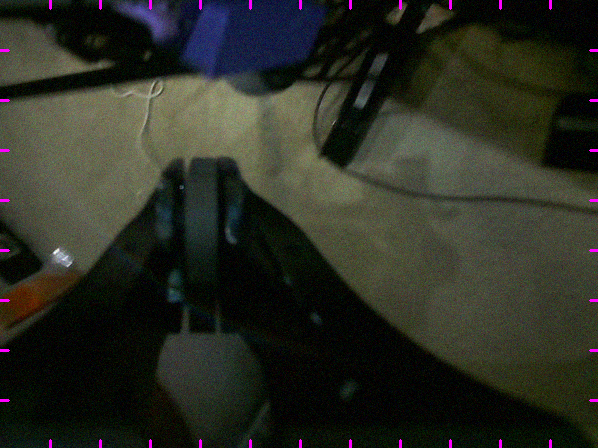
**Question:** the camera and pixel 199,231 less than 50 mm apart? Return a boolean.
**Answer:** False

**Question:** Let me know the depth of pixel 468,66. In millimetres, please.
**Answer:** 497 mm

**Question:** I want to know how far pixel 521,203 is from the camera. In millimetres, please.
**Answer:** 535 mm

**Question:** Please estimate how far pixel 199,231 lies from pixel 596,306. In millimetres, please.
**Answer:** 596 mm

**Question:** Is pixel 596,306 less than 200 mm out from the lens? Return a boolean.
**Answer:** False

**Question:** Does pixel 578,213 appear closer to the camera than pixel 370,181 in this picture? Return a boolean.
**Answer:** True

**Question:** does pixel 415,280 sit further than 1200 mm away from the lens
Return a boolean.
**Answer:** False

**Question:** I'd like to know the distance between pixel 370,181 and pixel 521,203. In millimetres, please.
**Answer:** 181 mm

